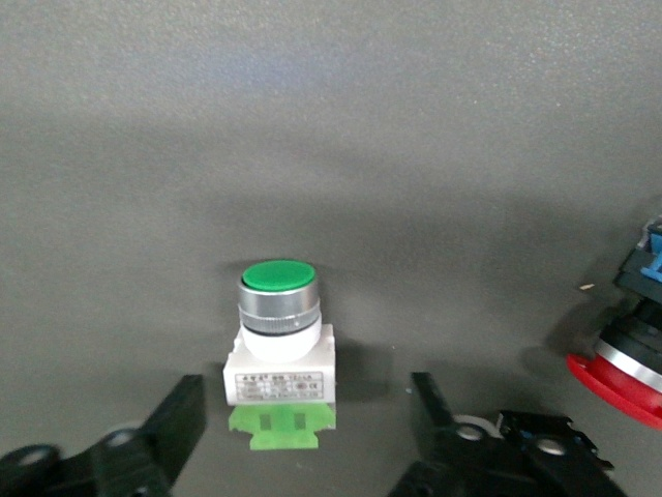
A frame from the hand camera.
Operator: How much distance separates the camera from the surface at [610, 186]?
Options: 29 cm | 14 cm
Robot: 14 cm
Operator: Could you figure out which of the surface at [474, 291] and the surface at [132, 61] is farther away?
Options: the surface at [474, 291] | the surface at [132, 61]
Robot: the surface at [474, 291]
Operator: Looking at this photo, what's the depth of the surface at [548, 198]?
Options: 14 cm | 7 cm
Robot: 14 cm
